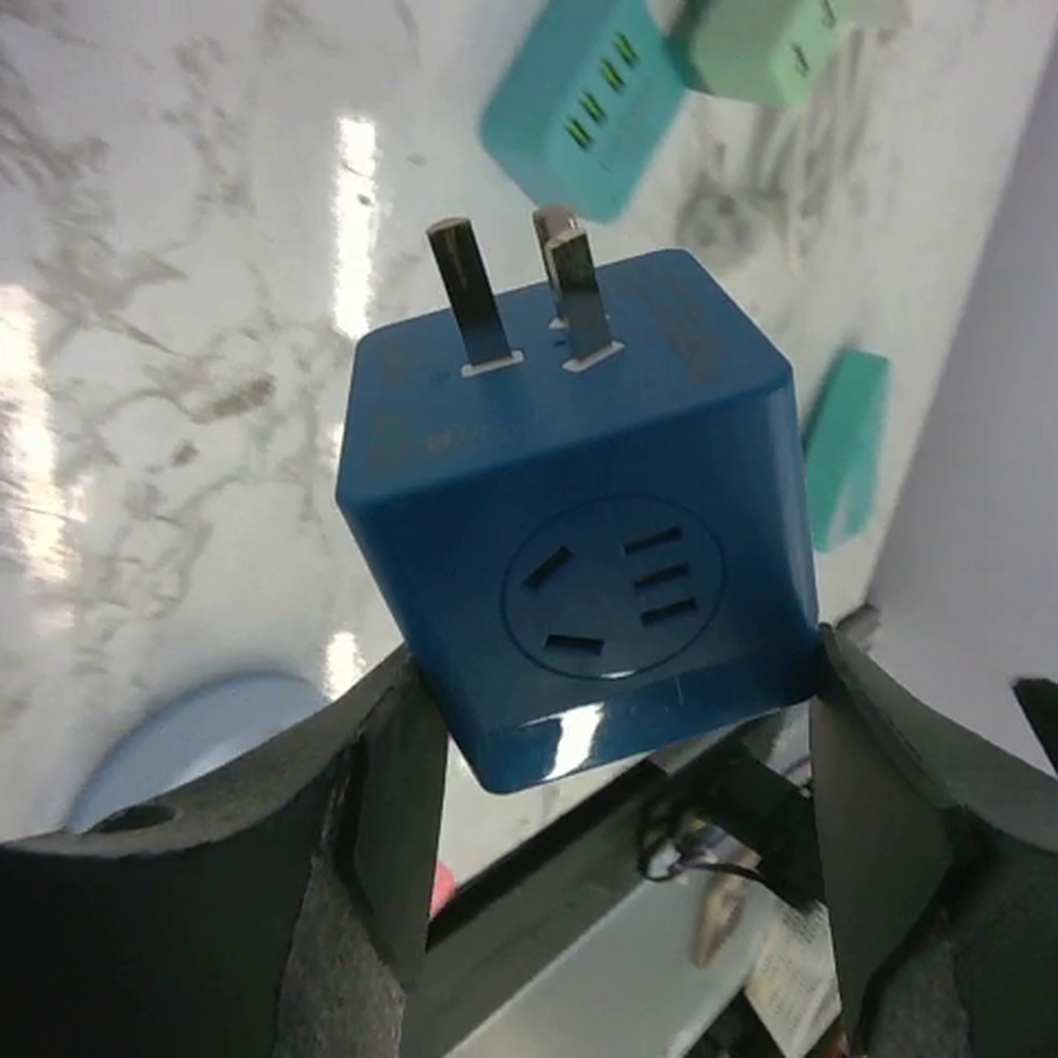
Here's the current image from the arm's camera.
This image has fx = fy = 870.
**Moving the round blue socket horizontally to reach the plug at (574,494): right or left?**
right

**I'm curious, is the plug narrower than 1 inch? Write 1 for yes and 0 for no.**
0

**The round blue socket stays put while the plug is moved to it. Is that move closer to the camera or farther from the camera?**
farther

